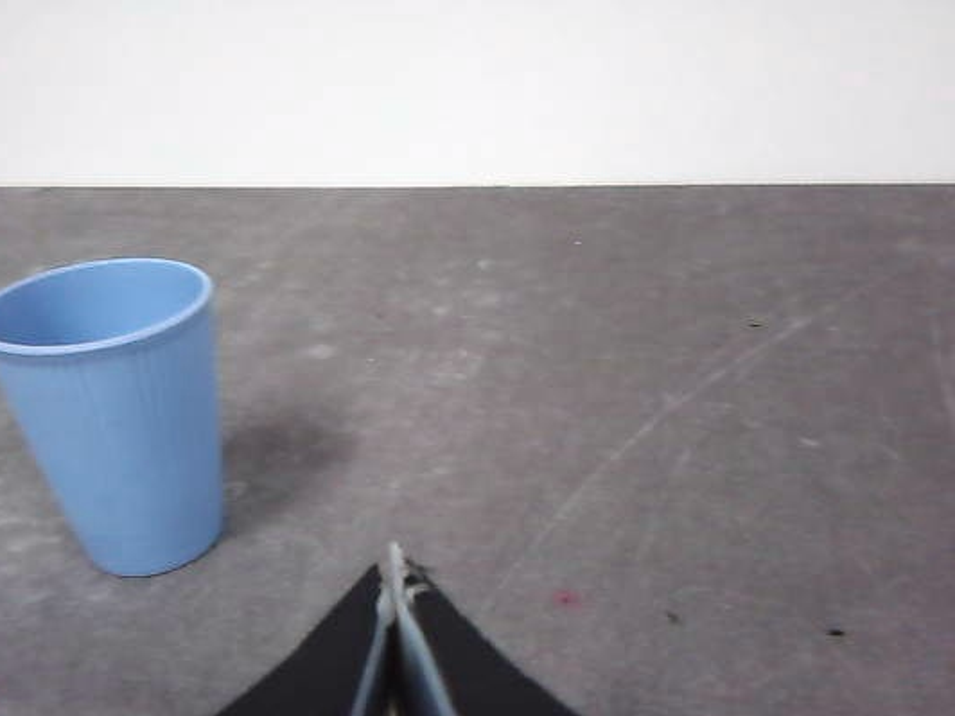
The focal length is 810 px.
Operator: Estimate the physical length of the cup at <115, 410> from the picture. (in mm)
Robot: Roughly 118 millimeters.
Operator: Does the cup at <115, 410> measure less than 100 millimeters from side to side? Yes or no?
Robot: Yes.
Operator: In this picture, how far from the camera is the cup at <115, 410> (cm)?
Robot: Roughly 26.0 centimeters.
